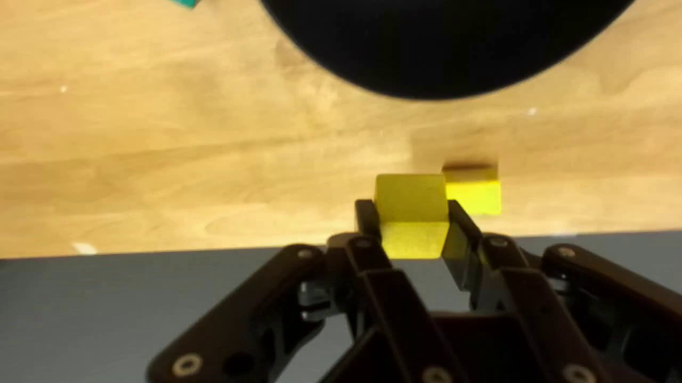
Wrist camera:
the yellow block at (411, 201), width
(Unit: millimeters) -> The width across the yellow block at (411, 201) works out to 28 millimeters.
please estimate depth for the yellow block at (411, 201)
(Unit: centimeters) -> The yellow block at (411, 201) lies at roughly 16.2 centimeters from the camera.
